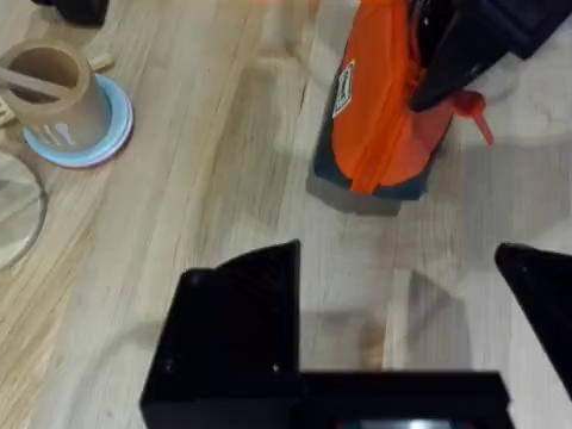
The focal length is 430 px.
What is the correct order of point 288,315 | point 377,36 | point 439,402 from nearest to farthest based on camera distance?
point 439,402 < point 288,315 < point 377,36

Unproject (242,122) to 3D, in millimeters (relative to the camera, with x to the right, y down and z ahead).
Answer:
(-36, -76, 361)

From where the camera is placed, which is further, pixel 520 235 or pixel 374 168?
pixel 520 235

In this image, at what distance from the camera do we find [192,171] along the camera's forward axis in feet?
1.14

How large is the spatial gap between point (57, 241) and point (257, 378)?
270 millimetres

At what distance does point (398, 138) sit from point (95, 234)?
0.23 m

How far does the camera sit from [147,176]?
34.6 cm

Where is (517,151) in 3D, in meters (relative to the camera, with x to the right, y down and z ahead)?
(0.193, -0.052, 0.356)

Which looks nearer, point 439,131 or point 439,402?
point 439,402

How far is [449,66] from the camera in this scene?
0.19m

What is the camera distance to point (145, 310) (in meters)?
0.32

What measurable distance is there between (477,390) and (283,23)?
1.191 ft

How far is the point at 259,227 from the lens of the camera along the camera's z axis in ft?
1.10

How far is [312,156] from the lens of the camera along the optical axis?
1.156 feet

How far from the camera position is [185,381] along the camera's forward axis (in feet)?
0.39

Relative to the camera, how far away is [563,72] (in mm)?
380

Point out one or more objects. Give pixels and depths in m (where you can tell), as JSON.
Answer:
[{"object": "pouch", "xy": [383, 113], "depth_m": 0.249}, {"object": "clear round stand", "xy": [14, 229]}, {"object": "pale blue coaster", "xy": [122, 118], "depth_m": 0.346}]

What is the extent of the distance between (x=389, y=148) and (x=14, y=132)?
0.29 metres
